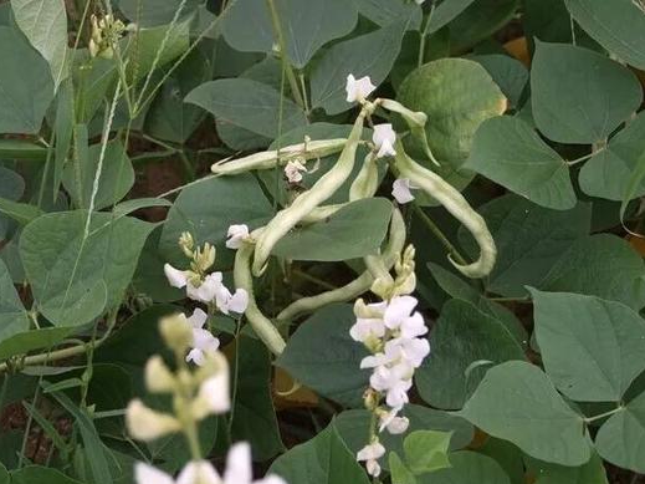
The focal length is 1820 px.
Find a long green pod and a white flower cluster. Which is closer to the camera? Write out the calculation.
Long green pod: at (308, 199), depth ≈ 99.1 cm
White flower cluster: at (389, 353), depth ≈ 86.2 cm
Compare the depths: 86.2 < 99.1
Answer: white flower cluster
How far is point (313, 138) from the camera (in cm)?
105.7
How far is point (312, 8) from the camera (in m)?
1.13
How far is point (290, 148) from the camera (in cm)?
104.5
